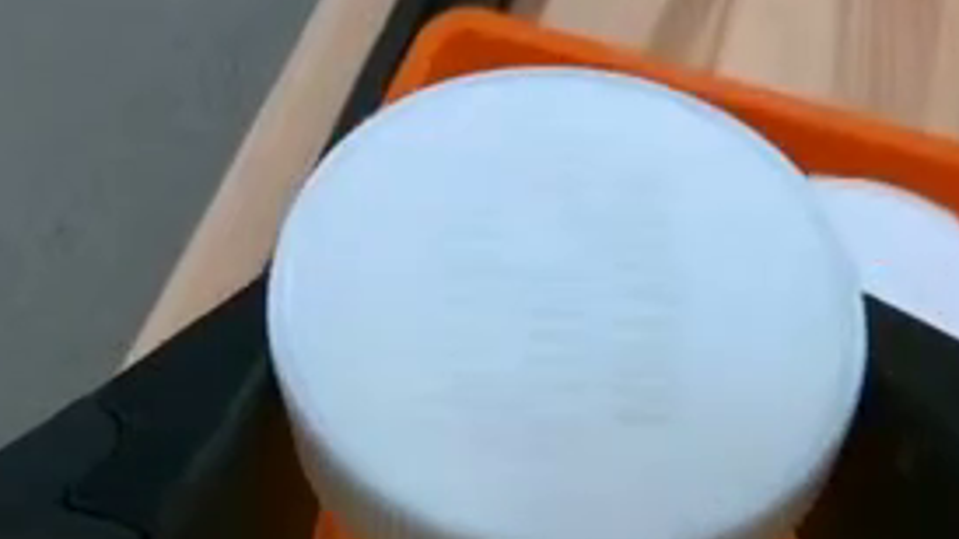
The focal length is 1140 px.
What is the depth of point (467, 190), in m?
0.085
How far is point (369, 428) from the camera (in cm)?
7.2
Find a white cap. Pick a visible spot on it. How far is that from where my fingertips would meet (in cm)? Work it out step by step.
Where the fingertips would meet: pixel (558, 317), depth ≈ 11.0 cm
White cap: pixel (565, 309), depth ≈ 7.7 cm
Forward = object depth - fingertip depth = 7.7 - 11.0 = -3.3 cm
Right of the fingertips ≈ -0.2 cm
Down from the fingertips ≈ -0.6 cm
Total distance = sqrt(forward^2 + right^2 + down^2) = sqrt((-3.3)^2 + (-0.2)^2 + (-0.6)^2) = 3.4 cm
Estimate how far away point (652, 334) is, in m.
0.076
